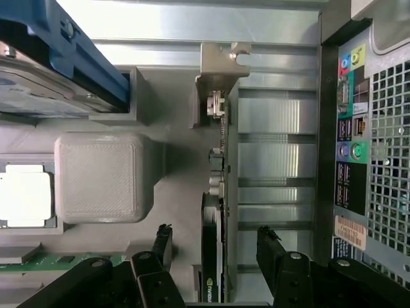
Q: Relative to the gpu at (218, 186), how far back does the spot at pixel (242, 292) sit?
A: 8.7 cm.
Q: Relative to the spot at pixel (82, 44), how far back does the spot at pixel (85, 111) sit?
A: 6.8 cm.
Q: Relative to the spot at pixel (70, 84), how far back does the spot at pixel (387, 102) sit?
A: 4.9 cm.
